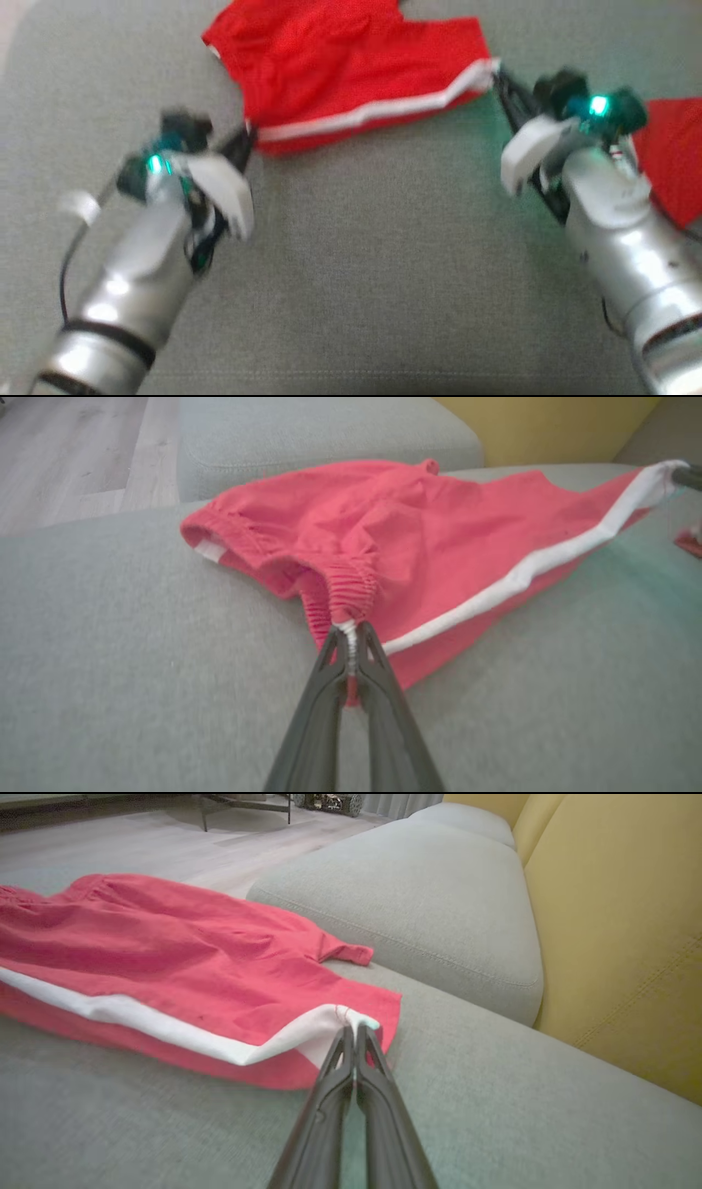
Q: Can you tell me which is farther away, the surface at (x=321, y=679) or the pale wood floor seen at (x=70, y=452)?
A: pale wood floor seen at (x=70, y=452)
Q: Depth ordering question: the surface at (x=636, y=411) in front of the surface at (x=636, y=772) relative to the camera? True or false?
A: false
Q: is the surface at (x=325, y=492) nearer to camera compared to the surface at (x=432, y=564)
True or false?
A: false
